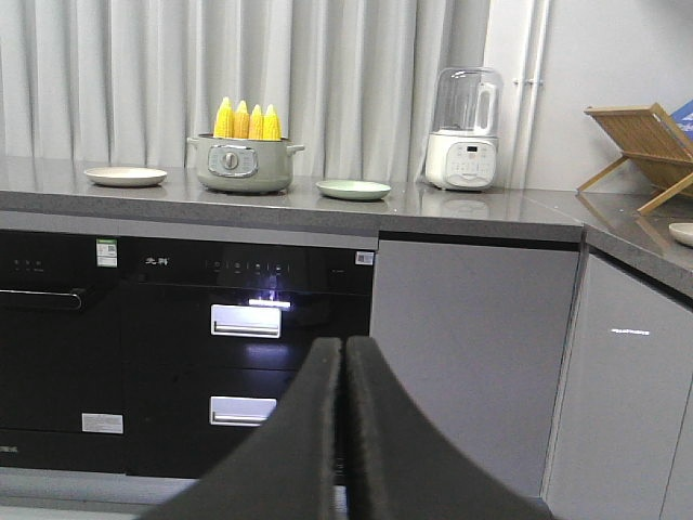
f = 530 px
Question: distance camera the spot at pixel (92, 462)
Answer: 1.38m

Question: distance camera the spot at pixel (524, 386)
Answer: 1.32m

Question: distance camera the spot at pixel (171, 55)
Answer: 1.74m

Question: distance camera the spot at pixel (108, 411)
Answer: 1.34m

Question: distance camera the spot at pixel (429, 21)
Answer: 1.72m

